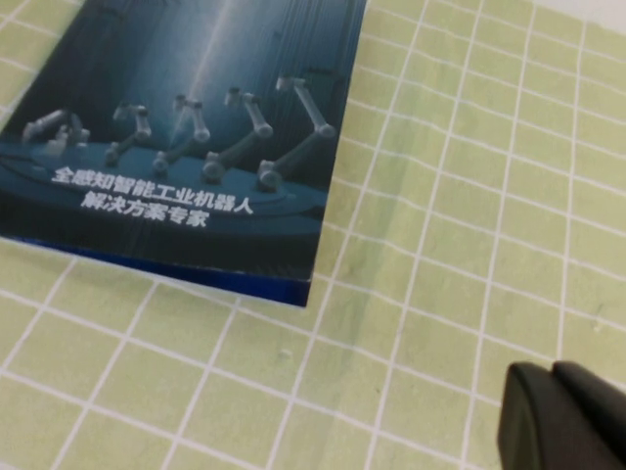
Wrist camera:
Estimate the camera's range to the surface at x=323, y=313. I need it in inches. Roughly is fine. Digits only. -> 14
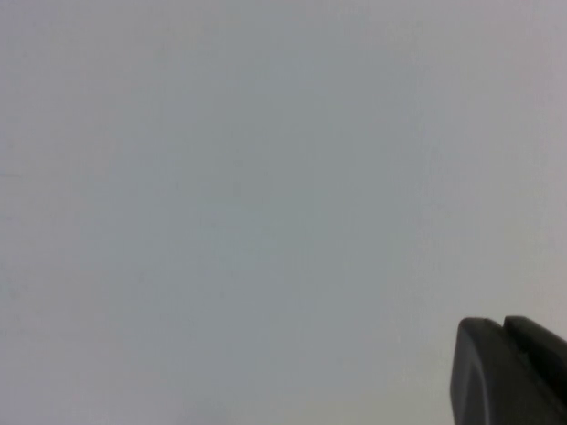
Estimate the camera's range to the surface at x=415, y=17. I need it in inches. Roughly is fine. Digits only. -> 16
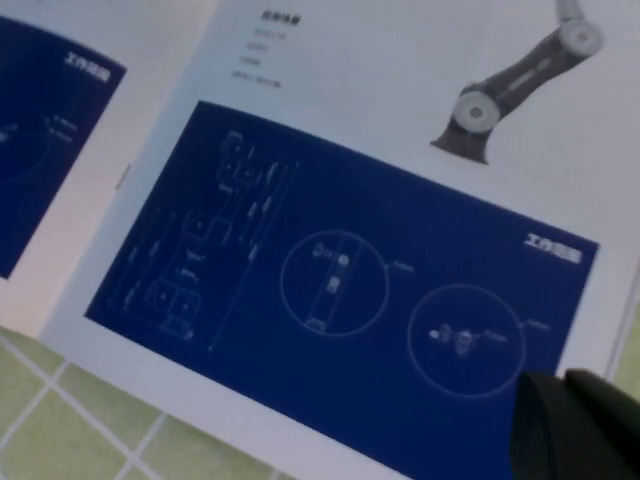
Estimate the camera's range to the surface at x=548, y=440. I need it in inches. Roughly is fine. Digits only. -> 4
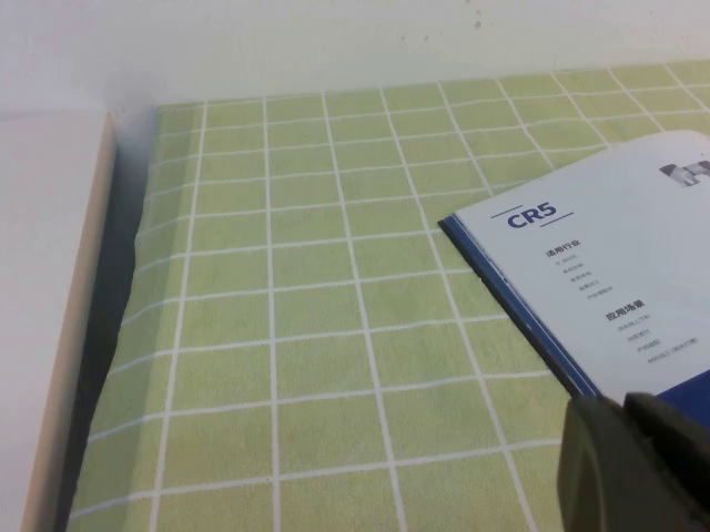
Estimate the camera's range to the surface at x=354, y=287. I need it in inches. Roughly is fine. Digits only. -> 16
